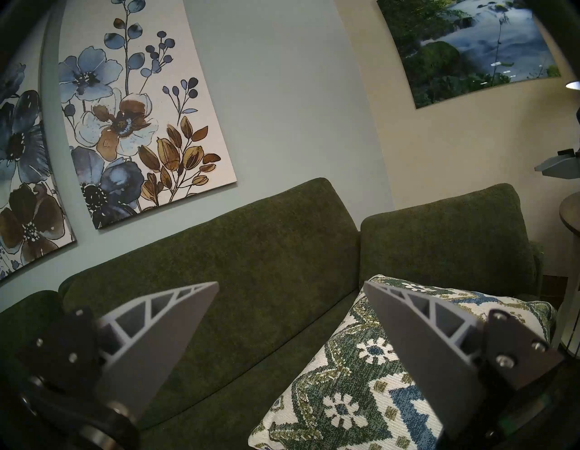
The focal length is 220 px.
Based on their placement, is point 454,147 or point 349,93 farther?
point 349,93

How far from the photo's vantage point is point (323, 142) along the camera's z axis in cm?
133.2

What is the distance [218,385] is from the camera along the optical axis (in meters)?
0.530

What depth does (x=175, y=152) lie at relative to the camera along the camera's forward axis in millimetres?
876

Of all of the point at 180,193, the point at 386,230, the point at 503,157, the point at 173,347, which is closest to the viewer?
the point at 173,347

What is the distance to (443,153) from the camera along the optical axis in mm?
1303

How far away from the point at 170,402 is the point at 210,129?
3.291ft

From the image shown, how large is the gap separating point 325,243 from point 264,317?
32.4 centimetres

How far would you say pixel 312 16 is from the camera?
1251 mm

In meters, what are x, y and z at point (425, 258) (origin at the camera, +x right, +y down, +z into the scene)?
(0.364, 0.086, 0.560)

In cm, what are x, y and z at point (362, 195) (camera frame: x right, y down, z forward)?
(52.5, -21.7, 154.6)

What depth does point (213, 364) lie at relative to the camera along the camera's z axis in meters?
0.530

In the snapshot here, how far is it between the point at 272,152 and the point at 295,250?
2.100ft

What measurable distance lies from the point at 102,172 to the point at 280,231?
714 millimetres

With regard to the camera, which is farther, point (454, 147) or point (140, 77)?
point (454, 147)

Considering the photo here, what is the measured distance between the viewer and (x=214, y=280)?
0.600m

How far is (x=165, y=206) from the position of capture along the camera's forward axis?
88.4cm
